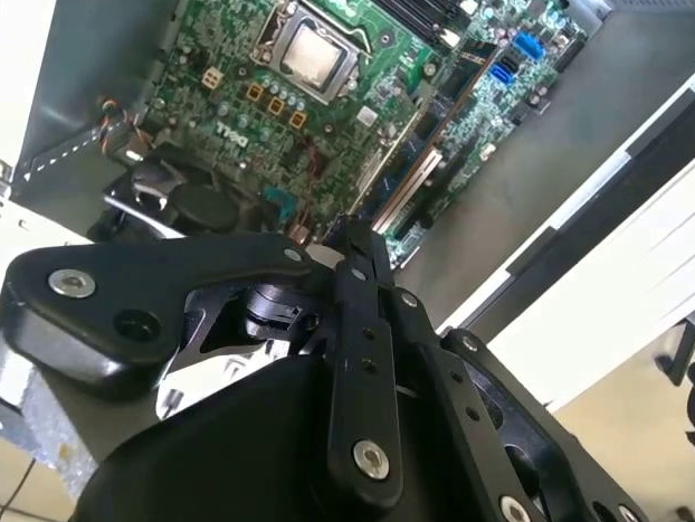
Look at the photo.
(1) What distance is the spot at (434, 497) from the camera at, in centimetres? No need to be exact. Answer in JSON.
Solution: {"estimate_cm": 7}
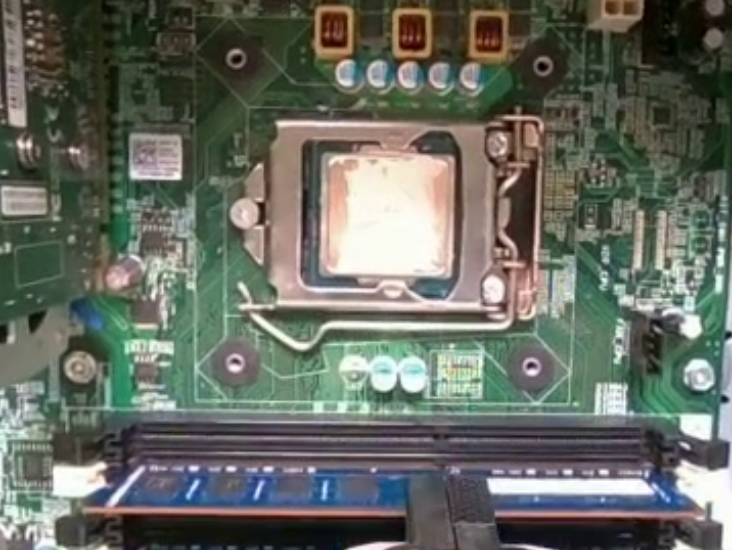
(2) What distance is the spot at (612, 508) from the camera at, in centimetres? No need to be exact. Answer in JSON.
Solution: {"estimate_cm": 18}
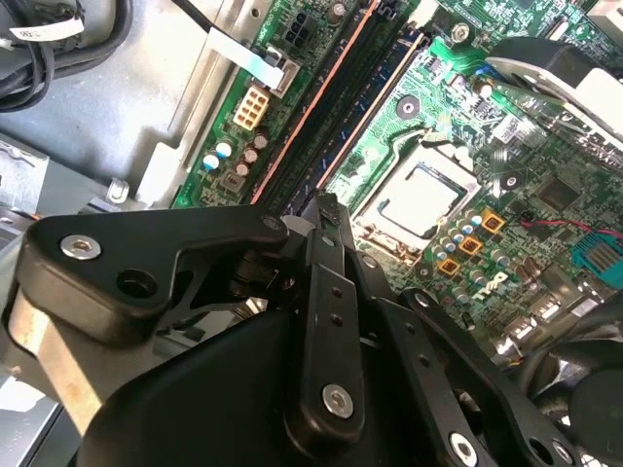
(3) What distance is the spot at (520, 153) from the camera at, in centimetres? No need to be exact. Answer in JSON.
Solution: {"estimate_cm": 21}
